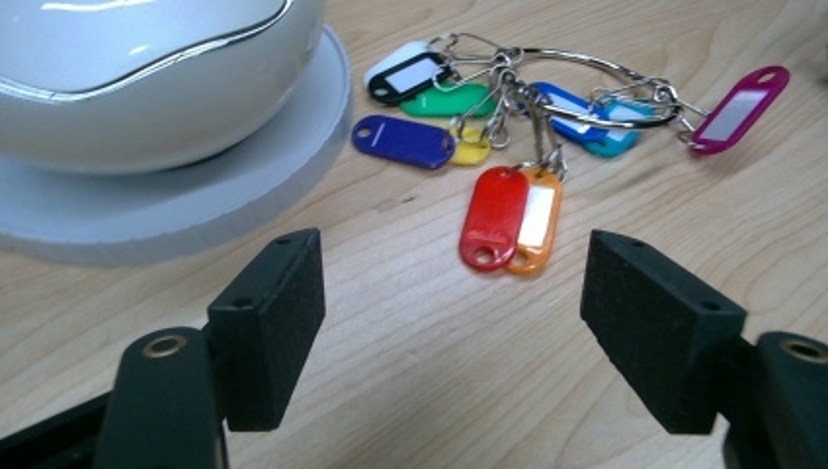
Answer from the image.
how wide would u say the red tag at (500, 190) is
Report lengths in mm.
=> Probably around 20 mm.
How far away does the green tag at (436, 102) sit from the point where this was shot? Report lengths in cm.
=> It's 20.5 cm away.
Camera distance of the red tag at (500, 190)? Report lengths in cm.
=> Depth: 17.1 cm.
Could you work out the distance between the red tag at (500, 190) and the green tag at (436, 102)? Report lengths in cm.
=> ~6.2 cm
